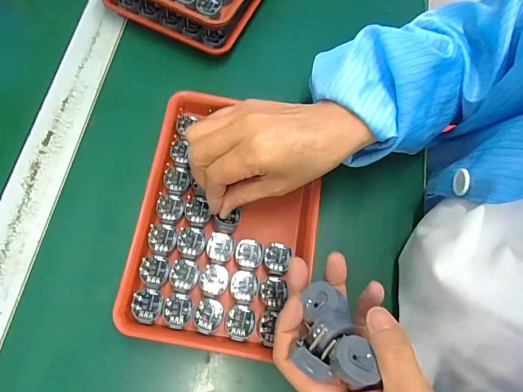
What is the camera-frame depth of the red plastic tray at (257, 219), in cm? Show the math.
Edge pixels: (240, 100), (175, 345)
Real size across the line of sight ≈ 23.4 cm
Apparent size = √((240 - 175)² + (345 - 100)²) = 253 px
Focal length ≈ 370 px
Distance from the camera = focal length · real size / apparent size = 370 · 23.4 / 253 = 34.2 cm
